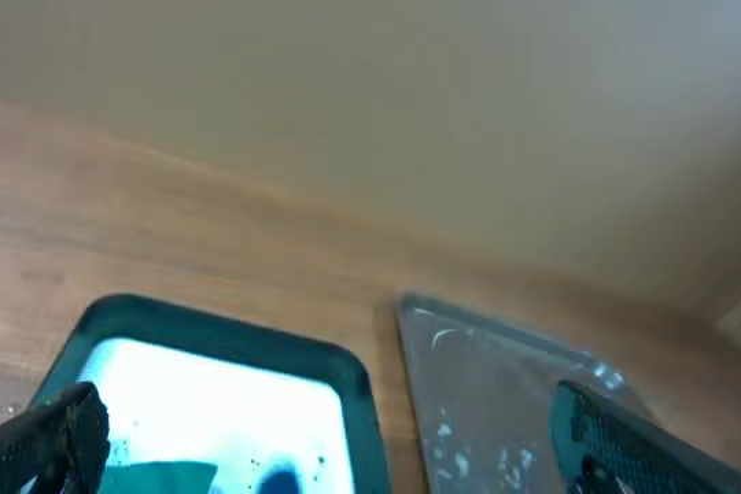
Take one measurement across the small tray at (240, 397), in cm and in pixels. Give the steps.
Real size: about 19.4 cm
Edges: (53, 363), (382, 446)
Apparent size = sqrt((382 - 53)^2 + (446 - 363)^2) = 339 px
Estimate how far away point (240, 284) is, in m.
0.406
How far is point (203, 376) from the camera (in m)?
0.298
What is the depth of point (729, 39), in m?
0.590
